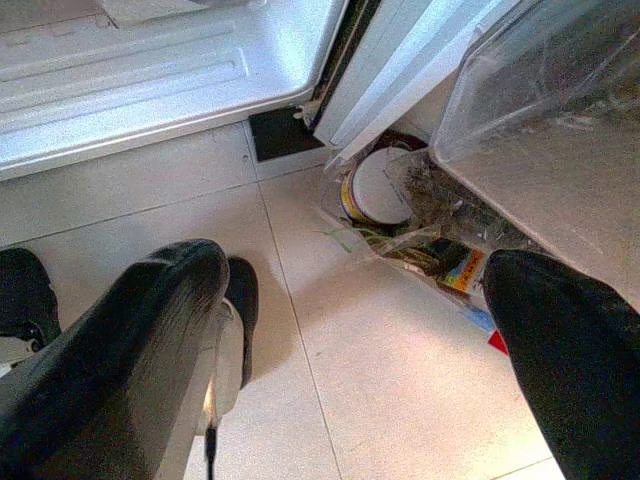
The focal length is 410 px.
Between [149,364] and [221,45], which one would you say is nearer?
[149,364]

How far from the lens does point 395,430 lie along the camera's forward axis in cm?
62.4

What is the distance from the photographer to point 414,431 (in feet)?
2.053

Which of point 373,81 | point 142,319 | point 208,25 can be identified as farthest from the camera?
point 208,25

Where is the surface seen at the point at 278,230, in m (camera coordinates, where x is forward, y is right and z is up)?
(0.613, -0.062, 0.006)

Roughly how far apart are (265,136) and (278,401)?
393 mm

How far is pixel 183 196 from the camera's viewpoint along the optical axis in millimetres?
585

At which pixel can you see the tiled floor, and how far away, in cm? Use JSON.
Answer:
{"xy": [389, 389], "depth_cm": 62.5}

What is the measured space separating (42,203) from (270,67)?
0.365 metres

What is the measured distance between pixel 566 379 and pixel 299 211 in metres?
0.547

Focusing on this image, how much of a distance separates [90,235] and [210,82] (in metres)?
0.274

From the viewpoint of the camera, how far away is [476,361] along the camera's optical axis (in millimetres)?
629

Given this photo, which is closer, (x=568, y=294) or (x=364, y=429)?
(x=568, y=294)

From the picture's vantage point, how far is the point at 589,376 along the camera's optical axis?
68 millimetres

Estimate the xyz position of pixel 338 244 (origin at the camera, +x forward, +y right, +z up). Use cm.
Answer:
(61.9, 2.8, -1.5)

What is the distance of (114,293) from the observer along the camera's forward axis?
70mm

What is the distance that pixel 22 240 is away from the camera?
22.31 inches

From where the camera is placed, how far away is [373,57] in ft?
0.956
